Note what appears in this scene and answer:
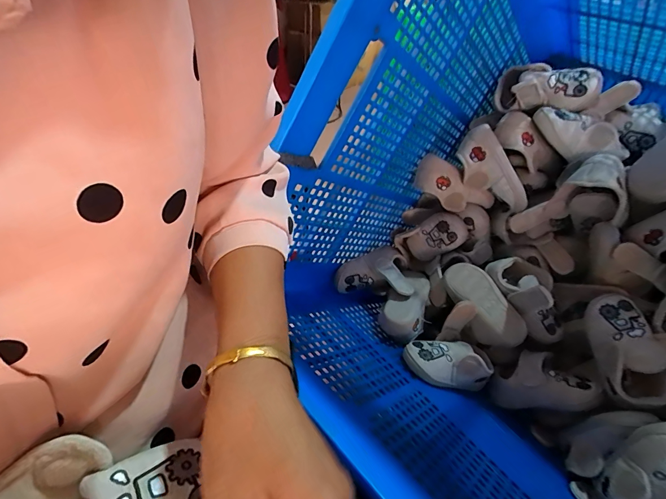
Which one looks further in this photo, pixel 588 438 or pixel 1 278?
pixel 588 438

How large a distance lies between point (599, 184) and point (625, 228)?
10.1 cm

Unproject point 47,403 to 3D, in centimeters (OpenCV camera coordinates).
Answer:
(-15.8, 8.6, 19.3)

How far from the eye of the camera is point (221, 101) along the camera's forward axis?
20.7 centimetres

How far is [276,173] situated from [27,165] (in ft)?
0.62

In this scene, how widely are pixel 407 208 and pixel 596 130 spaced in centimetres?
30.2

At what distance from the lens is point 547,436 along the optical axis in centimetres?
54.7

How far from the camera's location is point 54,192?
0.460 ft

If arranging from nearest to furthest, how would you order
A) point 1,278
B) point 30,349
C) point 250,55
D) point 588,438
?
point 1,278, point 30,349, point 250,55, point 588,438

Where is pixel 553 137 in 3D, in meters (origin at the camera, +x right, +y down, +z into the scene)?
(0.326, -0.165, 0.513)

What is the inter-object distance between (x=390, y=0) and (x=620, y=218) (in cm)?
45.6

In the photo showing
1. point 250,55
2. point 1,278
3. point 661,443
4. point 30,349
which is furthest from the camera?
point 661,443

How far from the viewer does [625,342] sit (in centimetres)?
45.8

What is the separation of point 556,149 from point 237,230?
51.3 cm

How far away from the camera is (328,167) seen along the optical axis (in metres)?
0.47

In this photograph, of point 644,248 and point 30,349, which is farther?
point 644,248

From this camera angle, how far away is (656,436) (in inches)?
15.75

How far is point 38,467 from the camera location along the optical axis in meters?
0.19

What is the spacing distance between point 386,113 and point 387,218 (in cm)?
21.9

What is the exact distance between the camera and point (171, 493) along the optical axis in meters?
0.21

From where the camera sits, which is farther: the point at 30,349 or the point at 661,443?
the point at 661,443

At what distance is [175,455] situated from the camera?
22.8cm

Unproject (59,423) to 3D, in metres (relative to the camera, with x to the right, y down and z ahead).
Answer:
(-0.159, 0.101, 0.203)
